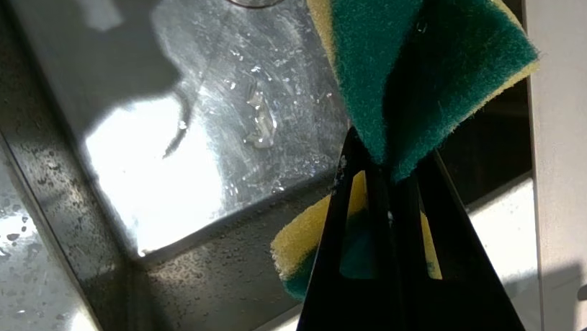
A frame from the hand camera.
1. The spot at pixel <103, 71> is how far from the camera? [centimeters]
About 47.5 centimeters from the camera.
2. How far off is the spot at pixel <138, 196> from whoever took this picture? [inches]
19.5 inches.
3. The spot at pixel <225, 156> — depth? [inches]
The spot at pixel <225, 156> sits about 20.6 inches away.
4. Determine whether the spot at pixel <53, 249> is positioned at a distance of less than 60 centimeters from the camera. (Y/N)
Y
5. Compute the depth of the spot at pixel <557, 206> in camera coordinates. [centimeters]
The camera is 43.2 centimeters from the spot at pixel <557, 206>.
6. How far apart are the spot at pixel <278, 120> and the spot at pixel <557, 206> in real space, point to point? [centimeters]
About 30.8 centimeters, straight-line.
